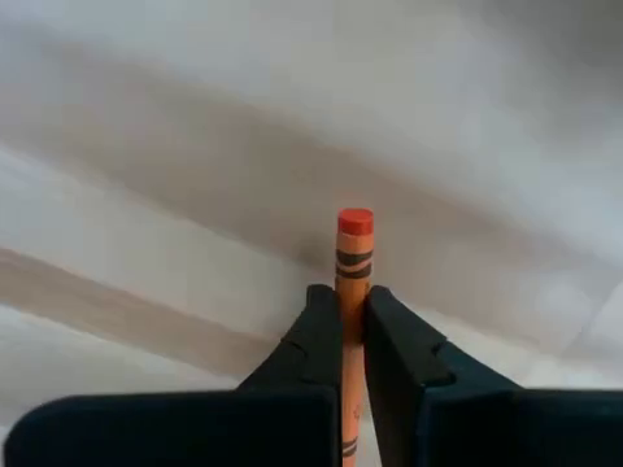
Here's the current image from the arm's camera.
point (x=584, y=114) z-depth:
11 cm.
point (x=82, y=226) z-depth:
11 cm.
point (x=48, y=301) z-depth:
12 cm.
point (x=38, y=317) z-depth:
12 cm.
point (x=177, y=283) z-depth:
12 cm.
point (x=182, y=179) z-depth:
11 cm.
